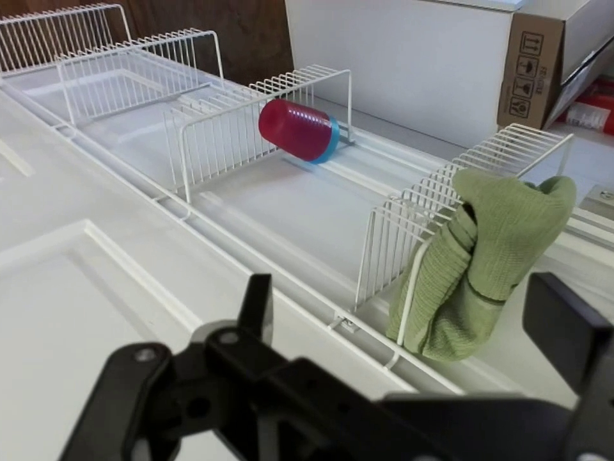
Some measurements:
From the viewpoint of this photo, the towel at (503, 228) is 12 inches away.
